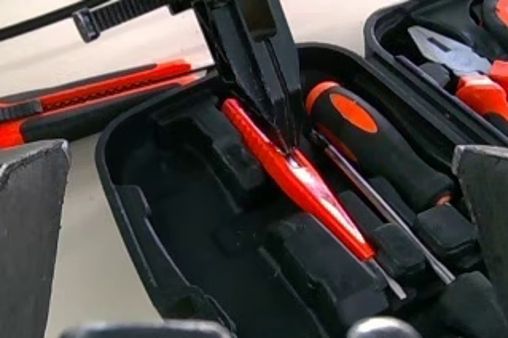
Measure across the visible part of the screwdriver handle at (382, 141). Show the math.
True span ≈ 2.2 cm
Endpoints: (359, 166), (396, 128)
Apparent span = sqrt((396 - 359)^2 + (166 - 128)^2) = 53 px
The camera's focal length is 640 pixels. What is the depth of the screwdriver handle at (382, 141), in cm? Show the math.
Distance from the camera = focal length * true span / apparent span = 640 * 2.2 / 53 = 26.6 cm
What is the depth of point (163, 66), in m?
0.33
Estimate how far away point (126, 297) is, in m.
0.24
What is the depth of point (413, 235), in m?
0.23
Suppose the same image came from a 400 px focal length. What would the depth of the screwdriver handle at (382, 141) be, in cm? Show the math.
Distance from the camera = focal length * true span / apparent span = 400 * 2.2 / 53 = 16.6 cm
